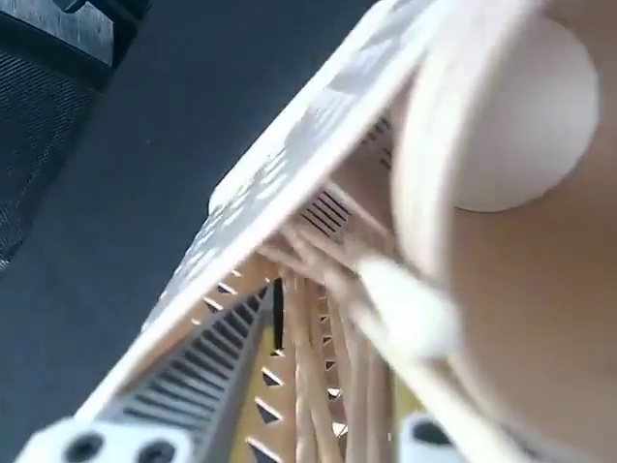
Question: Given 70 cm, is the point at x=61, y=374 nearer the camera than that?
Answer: yes

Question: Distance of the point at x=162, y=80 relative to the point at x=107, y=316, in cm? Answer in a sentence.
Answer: Measured in 3D, the distance from the point at x=107, y=316 to the point at x=162, y=80 is 18.0 cm.

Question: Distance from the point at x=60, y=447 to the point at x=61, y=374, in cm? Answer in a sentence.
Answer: The estimated distance from the point at x=60, y=447 to the point at x=61, y=374 is 31.4 cm.

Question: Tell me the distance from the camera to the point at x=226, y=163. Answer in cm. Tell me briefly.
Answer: The point at x=226, y=163 sits 28.9 cm from the camera.

